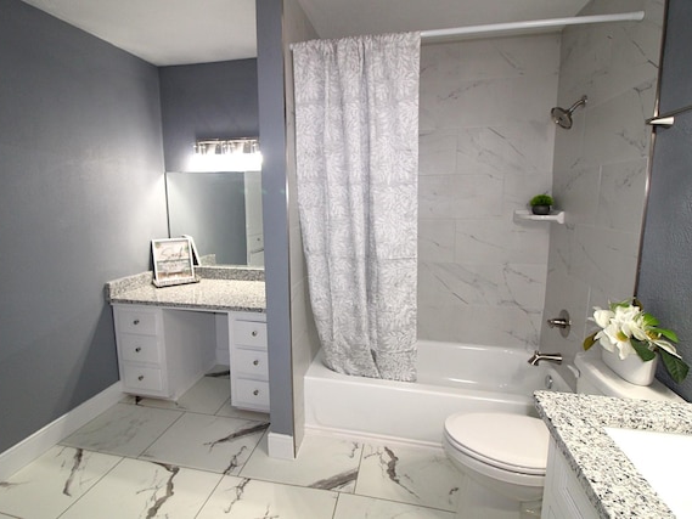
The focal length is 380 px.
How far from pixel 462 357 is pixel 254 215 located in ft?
5.87

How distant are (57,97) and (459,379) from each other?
300cm

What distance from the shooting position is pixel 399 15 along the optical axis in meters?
2.13

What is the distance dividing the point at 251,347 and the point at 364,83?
1.58 meters

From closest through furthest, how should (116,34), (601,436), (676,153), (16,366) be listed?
(601,436), (676,153), (16,366), (116,34)

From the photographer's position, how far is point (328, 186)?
1894mm

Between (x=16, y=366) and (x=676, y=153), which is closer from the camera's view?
(x=676, y=153)

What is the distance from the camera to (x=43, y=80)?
6.50ft

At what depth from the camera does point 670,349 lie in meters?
1.21

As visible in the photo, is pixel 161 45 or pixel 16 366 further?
pixel 161 45

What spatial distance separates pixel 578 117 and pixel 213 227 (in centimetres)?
246

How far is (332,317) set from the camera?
2.06 meters

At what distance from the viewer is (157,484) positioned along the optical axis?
185 cm

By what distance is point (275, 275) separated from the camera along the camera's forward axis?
190 cm

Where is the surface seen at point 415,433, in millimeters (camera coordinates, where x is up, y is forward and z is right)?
(-946, 2104, 374)

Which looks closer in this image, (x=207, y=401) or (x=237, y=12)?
(x=237, y=12)

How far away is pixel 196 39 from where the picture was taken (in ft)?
7.71

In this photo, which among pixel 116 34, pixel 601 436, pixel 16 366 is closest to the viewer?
pixel 601 436

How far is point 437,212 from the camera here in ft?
8.59

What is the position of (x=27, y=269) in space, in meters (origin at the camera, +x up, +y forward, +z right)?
(-0.05, 1.93, -1.65)

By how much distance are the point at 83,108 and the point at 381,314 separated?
212 centimetres

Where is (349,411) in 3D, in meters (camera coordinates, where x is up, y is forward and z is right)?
(-0.85, 2.15, 0.02)

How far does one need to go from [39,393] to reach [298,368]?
1.41 m
